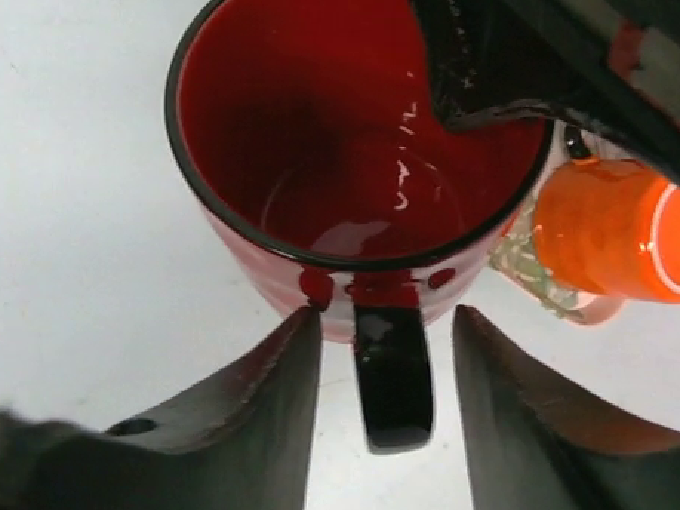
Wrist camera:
| range offset the spot at (262, 25) behind the spot at (424, 435) (centimeters) | 3.6 |
| distance to the spot at (581, 359) minus distance to the spot at (39, 20) (centimeters) | 12.9 |
| depth gap the spot at (172, 141) vs the spot at (665, 85) (centimeters) | 6.8 |
| the spot at (541, 283) depth value (centimeters) | 37.6 |
| Distance (the spot at (172, 141), the spot at (39, 20)) (centimeters) | 18.7 |
